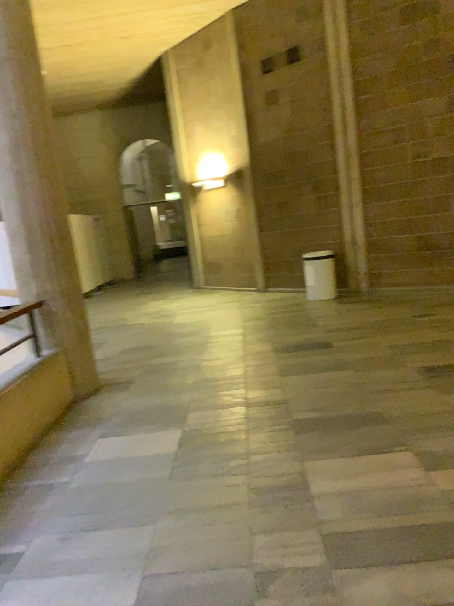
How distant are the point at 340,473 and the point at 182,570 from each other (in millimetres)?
999

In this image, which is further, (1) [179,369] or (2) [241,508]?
(1) [179,369]

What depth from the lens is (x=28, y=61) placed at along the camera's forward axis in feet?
13.6

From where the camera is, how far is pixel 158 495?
8.84 ft

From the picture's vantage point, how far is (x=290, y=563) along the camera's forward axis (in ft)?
6.65

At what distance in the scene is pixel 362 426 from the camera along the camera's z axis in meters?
3.19

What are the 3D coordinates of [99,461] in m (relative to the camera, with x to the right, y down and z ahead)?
(-0.80, 1.04, 3.18)

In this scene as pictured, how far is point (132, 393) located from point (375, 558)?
2.80 metres

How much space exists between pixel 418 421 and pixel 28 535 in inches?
90.7

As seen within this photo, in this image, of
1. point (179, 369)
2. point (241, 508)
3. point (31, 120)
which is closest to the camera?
point (241, 508)

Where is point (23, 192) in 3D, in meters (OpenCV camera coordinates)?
(-1.64, -0.84, 4.08)

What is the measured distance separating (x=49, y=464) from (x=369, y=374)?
8.17ft

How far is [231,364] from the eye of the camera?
483 cm

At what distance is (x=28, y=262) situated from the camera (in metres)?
4.17

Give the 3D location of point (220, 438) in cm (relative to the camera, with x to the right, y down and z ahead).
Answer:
(-4, 92, 328)

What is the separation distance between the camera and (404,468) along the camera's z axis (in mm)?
2621

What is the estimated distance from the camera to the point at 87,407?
422 centimetres

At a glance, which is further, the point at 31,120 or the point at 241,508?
the point at 31,120

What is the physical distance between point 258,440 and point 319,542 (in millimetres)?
1067

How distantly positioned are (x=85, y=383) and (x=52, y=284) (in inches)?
36.7

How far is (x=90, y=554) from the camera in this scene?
226 cm

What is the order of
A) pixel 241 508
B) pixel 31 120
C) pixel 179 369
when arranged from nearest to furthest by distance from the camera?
1. pixel 241 508
2. pixel 31 120
3. pixel 179 369
